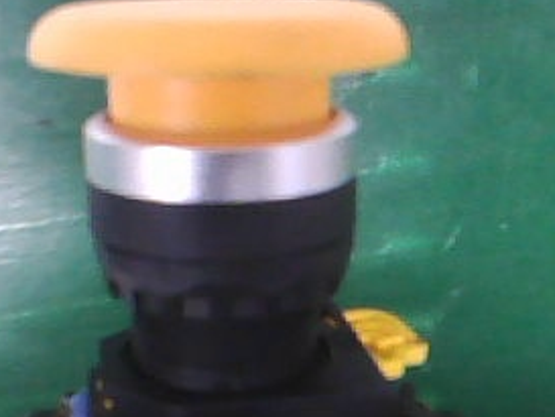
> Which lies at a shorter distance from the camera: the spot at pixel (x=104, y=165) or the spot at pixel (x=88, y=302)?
The spot at pixel (x=104, y=165) is closer.
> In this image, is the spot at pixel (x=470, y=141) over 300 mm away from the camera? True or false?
False
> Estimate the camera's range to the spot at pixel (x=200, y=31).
99 mm or so.
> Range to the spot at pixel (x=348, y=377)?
114 mm or so.
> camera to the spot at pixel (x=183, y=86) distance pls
It's about 104 mm away.
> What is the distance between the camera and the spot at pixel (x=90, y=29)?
Approximately 102 mm.
